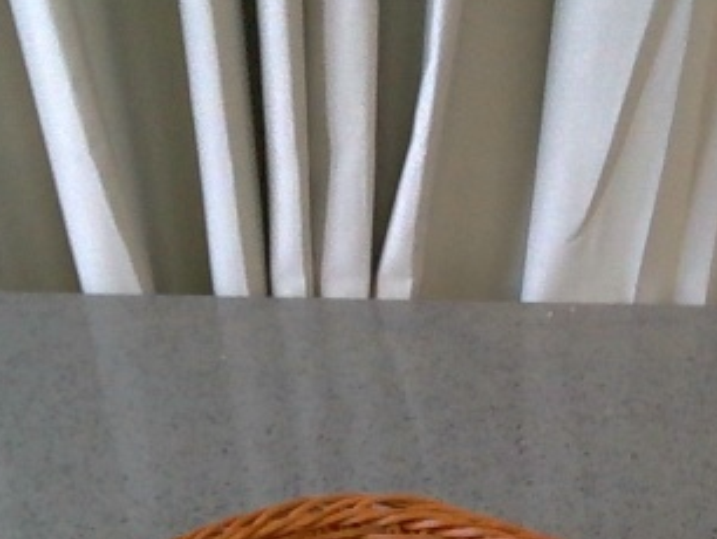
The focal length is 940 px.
Prompt: Roughly how far is the surface at (120, 530) from the surface at (601, 226) in the actual scene in cm?
Response: 34 centimeters

Prompt: Where along the depth axis is the surface at (458, 146), counting from the camera in cm?
Response: 59 centimeters

Prompt: Is it more than 30 centimeters from the camera to the surface at (366, 118)? Reply YES or NO.
Response: YES

Prompt: From where this photo was taken, how far away is the surface at (120, 530) in cm?
Response: 45 centimeters

